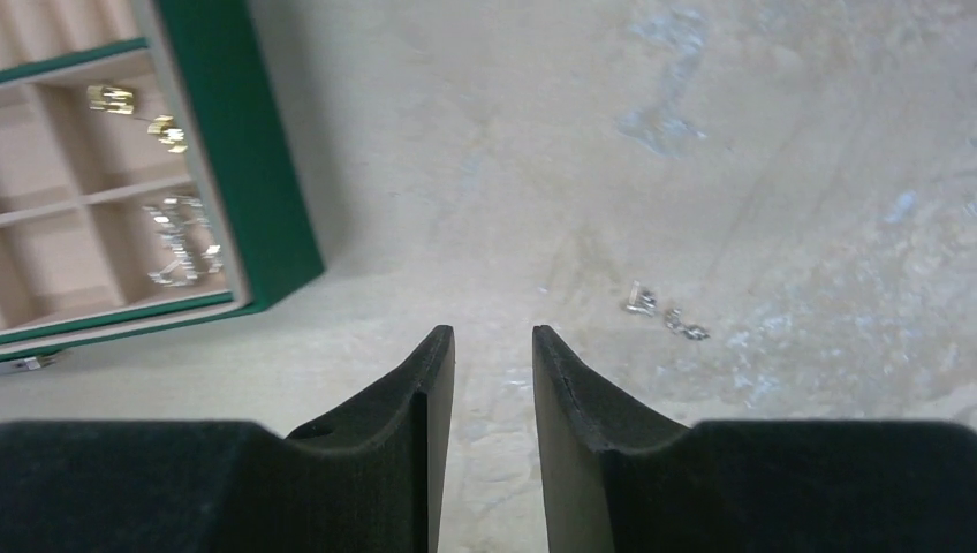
After a horizontal flip (left swapped with right), which half of the image would the gold earring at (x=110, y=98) be in, right or left?
Answer: Right
Is the gold earring in the direction the gripper goes when it moves left in the camera image?
Answer: Yes
